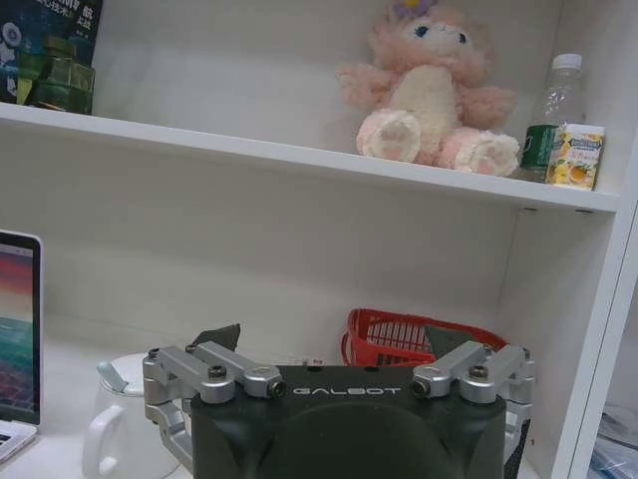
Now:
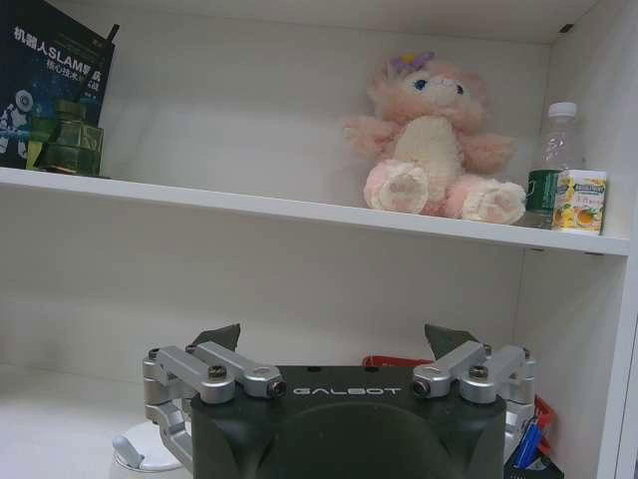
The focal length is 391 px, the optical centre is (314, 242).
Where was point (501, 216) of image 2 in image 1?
[493, 168]
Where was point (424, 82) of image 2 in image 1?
[425, 29]
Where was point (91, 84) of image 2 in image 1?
[82, 21]
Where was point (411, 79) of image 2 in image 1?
[412, 26]
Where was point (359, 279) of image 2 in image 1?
[351, 233]
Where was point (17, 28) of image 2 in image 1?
out of view
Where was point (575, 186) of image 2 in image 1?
[571, 140]
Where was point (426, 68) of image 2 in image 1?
[429, 14]
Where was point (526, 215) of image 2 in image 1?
[520, 170]
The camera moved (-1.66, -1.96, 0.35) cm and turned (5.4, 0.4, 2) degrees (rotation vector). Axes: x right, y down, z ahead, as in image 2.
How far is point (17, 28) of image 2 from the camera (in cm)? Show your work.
Same point in image 1: out of view, so can't triangulate
Depth ≈ 53.8 cm
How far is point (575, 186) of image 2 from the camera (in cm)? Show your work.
Same point in image 1: (571, 140)
Lens distortion: small
With the camera's turn undone = (571, 140) rotated by (-5.4, -0.4, -2) degrees = (559, 170)
Disparity in x = 559 − 575 = -16 px
Pixels from centre = 559 − 314 = 245 px
Depth = (focal length × move right − pixels from centre × move ahead) ÷ disparity = (391 × (-1.66) − 245 × 0.35) ÷ (-16) = (-649.06 − 85.75) ÷ (-16) = -734.81 ÷ (-16) = 45.9 cm
